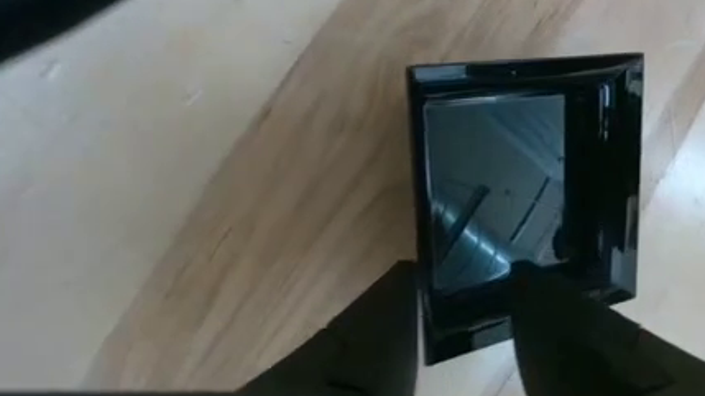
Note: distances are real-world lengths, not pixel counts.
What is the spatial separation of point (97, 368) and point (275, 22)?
7.5 cm

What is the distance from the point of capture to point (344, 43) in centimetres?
11.1

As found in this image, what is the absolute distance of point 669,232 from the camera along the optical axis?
0.511ft

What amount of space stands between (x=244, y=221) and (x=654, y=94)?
117 millimetres

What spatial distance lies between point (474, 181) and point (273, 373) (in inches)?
2.62

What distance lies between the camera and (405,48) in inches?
4.53

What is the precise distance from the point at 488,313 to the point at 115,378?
0.255 feet

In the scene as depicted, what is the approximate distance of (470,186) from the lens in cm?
11.5

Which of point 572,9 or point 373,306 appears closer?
point 373,306

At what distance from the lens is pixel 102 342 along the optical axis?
108mm

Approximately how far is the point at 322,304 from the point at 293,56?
54 mm

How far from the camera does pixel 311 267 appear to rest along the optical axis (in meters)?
0.12

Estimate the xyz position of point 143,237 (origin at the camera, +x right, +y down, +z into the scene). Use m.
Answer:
(-0.039, 0.007, 0.107)

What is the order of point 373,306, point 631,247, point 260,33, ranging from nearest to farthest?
point 373,306
point 260,33
point 631,247

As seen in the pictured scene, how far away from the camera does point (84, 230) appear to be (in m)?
0.10

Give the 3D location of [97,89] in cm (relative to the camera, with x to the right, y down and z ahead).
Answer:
(-4.4, -1.9, 9.9)

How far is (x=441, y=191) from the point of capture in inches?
4.44

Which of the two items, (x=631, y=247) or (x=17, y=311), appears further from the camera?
(x=631, y=247)

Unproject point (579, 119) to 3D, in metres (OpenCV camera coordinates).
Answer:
(0.053, -0.018, 0.118)

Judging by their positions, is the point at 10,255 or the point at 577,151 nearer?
the point at 10,255

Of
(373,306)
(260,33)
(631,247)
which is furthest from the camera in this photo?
(631,247)

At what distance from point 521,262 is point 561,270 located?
13 millimetres

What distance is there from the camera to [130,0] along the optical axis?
3.83 inches
